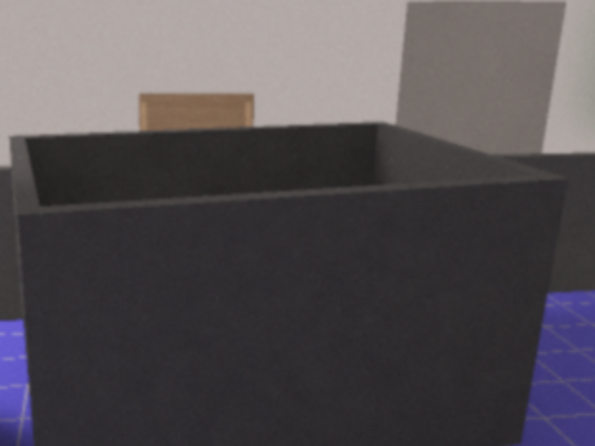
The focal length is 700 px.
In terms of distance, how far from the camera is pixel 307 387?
1.640 feet

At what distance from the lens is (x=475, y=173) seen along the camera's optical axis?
60.6 cm

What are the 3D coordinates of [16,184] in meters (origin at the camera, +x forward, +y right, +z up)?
(0.449, -0.187, 0.025)

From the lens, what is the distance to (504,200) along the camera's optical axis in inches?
20.36

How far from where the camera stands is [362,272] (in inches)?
19.26

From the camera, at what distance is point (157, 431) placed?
18.24 inches

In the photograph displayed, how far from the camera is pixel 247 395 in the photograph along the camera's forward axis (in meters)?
0.482

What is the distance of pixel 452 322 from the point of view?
53.2 centimetres

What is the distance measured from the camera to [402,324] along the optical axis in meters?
0.516

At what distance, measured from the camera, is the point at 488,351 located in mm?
554
